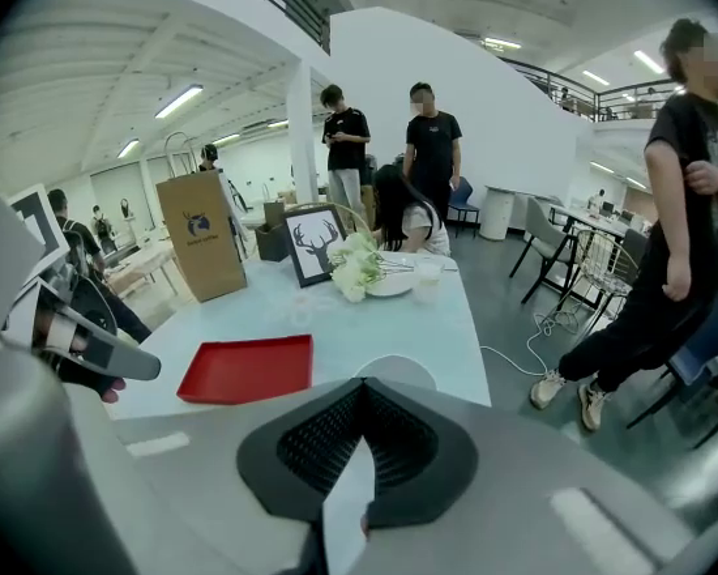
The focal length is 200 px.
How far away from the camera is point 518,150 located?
1.921 meters

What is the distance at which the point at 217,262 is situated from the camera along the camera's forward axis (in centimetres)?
38.1

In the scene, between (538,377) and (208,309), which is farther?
(538,377)

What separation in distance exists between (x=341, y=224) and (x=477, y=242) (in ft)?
8.169

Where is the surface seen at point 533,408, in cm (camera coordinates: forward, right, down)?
(65.4, 82.1, 58.4)

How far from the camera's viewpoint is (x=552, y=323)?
1053mm

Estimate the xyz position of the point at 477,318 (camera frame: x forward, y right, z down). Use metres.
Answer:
(1.213, 0.808, 0.214)

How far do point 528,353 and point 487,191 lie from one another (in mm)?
2336

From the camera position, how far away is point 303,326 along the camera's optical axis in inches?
13.19

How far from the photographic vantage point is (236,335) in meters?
0.320

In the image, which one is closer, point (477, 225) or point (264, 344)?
point (264, 344)

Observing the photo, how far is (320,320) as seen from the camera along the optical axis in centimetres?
34.3

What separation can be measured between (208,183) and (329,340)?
37.1 cm

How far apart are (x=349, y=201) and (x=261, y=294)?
1.959 metres

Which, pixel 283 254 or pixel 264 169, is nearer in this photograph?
pixel 283 254

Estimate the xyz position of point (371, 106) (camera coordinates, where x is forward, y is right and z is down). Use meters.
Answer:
(2.256, 0.147, -2.630)

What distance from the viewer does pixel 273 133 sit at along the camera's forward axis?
371.1 centimetres

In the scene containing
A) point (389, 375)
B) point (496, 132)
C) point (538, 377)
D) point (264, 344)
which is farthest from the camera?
point (496, 132)

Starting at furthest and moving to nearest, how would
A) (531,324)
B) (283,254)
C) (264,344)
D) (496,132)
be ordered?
(496,132) → (531,324) → (283,254) → (264,344)

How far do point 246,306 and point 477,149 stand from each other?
3.217m

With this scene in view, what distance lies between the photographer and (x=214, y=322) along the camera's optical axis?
1.146ft

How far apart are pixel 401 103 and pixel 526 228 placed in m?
2.411

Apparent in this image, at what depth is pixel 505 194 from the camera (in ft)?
6.786
